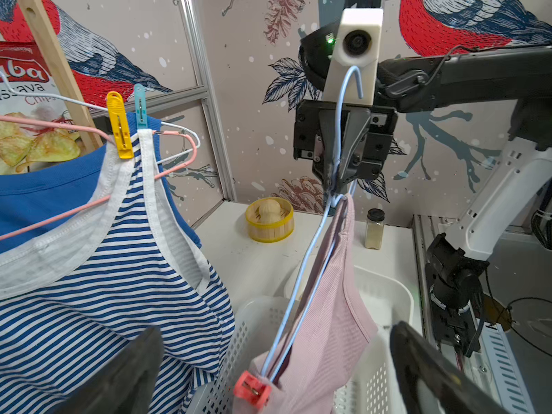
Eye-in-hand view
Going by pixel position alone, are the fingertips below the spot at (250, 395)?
No.

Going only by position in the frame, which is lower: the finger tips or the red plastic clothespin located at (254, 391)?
The red plastic clothespin located at (254, 391).

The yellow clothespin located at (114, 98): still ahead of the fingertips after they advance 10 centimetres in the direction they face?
Yes.

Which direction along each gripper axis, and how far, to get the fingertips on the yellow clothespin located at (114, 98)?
14.0 centimetres to the left / 7.2 centimetres up / 16.1 centimetres forward.

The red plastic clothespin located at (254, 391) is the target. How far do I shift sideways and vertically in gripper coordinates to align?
1.4 centimetres to the left / 10.9 centimetres down.

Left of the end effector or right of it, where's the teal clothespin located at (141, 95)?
Left.

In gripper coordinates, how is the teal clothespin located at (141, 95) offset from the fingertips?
17.3 centimetres to the left / 6.7 centimetres up / 27.2 centimetres forward.

